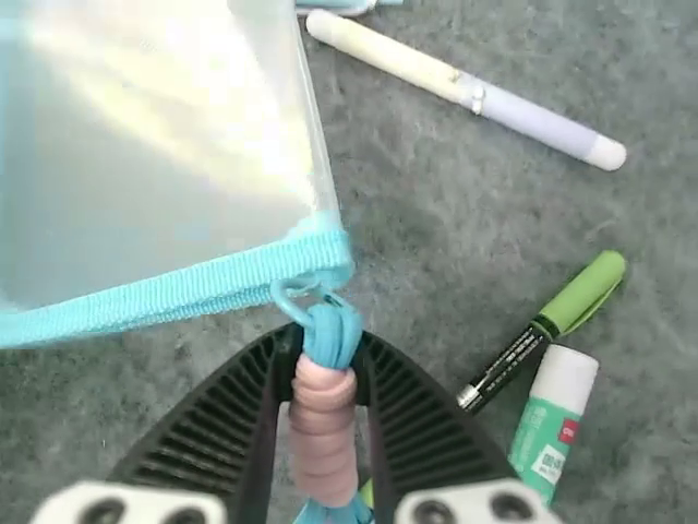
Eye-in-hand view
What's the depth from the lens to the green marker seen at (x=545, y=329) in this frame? 199 mm
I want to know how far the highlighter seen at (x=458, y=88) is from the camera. 214 mm
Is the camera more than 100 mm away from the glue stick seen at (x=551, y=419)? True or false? true
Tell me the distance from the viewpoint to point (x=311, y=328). 119 mm
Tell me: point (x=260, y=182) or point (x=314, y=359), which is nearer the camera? point (x=314, y=359)
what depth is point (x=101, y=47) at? 213 mm
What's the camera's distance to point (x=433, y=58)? 220 mm
